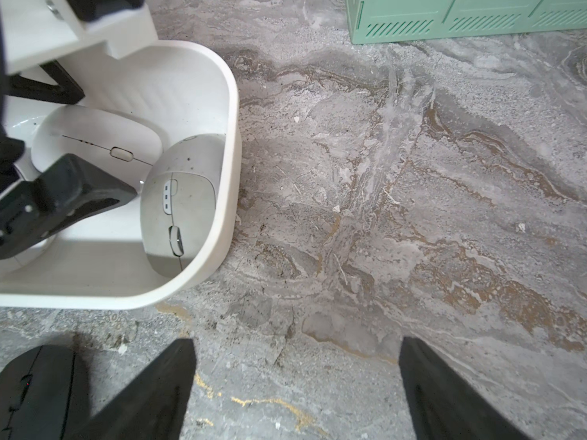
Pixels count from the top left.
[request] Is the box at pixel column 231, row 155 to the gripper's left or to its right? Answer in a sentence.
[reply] Aligning the TCP with the box at pixel column 231, row 155 requires a shift to the left.
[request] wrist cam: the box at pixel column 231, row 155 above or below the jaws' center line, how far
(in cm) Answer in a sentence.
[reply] Relative to where the jaws point in the wrist view, the box at pixel column 231, row 155 is 4.1 centimeters up.
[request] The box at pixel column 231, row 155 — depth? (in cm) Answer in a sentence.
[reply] Looking through the camera, the box at pixel column 231, row 155 is about 15.9 centimeters away.
